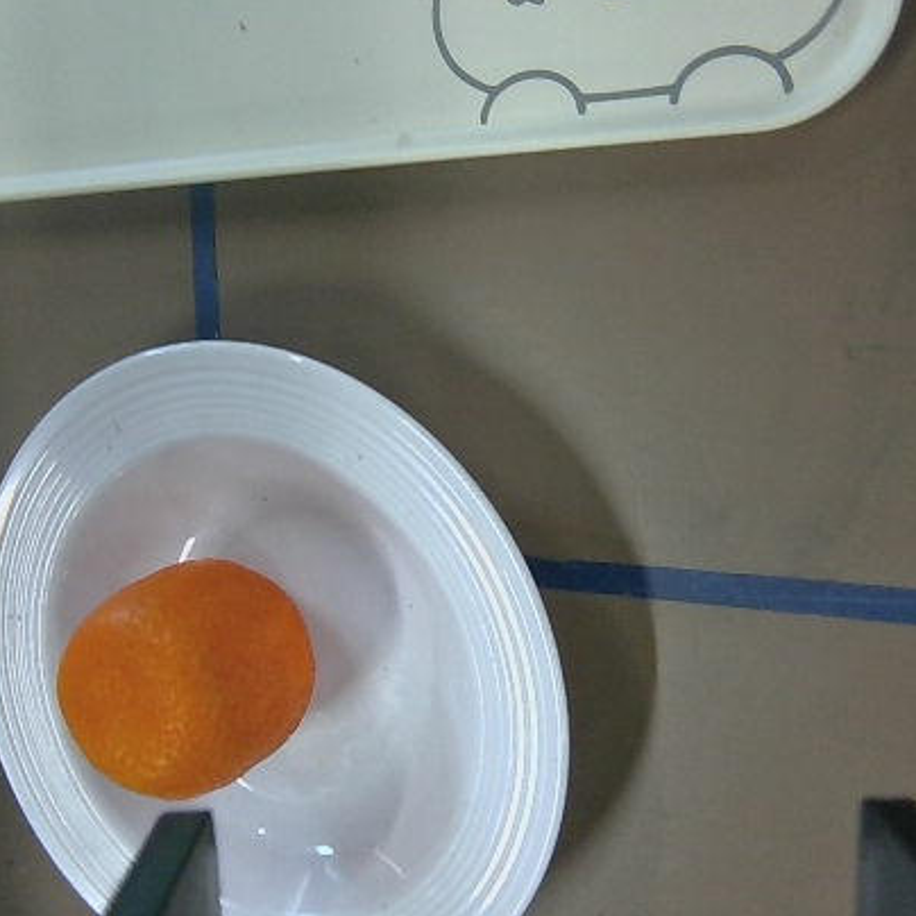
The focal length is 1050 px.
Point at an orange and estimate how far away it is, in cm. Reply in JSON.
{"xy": [184, 679], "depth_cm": 30.3}
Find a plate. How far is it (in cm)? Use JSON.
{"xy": [386, 844], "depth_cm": 34.7}
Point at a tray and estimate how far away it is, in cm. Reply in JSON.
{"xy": [23, 48], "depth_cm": 36.9}
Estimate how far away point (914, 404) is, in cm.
27.4
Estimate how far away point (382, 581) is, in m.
0.34
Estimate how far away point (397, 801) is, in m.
0.35
